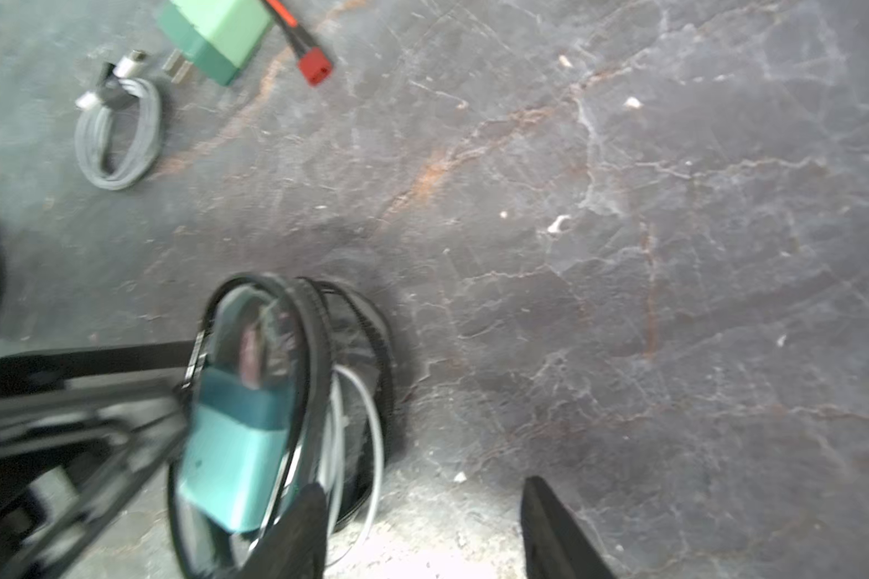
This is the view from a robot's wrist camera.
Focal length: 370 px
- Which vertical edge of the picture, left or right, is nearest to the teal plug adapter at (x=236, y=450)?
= left
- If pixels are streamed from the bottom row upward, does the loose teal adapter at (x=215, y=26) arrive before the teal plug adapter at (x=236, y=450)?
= no
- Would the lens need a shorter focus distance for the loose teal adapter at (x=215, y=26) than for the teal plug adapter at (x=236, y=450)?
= no
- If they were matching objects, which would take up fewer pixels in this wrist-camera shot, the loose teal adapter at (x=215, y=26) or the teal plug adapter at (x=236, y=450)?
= the loose teal adapter
